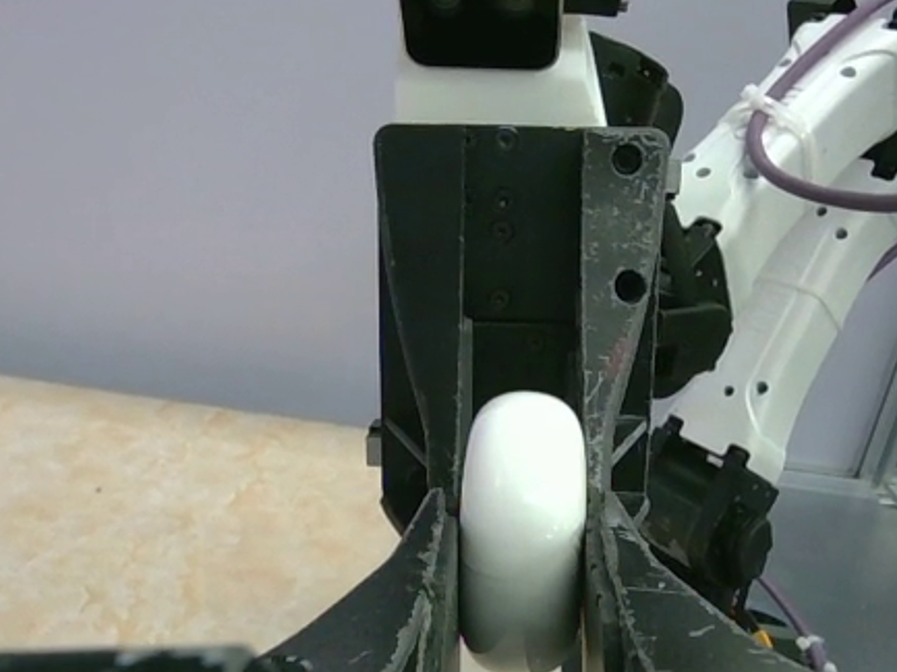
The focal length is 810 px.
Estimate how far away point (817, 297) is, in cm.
46.7
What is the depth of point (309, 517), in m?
0.63
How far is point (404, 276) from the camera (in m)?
0.19
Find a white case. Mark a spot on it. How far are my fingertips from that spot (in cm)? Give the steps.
Where the fingertips would meet: pixel (527, 510), depth ≈ 14.9 cm
White case: pixel (518, 529), depth ≈ 12.1 cm
Ahead = object depth - fingertip depth = 12.1 - 14.9 = -2.8 cm
Right of the fingertips ≈ -0.1 cm
Down from the fingertips ≈ -0.1 cm
Straight-line distance = sqrt(ahead^2 + right^2 + down^2) = sqrt((-2.8)^2 + (-0.1)^2 + (-0.1)^2) = 2.8 cm
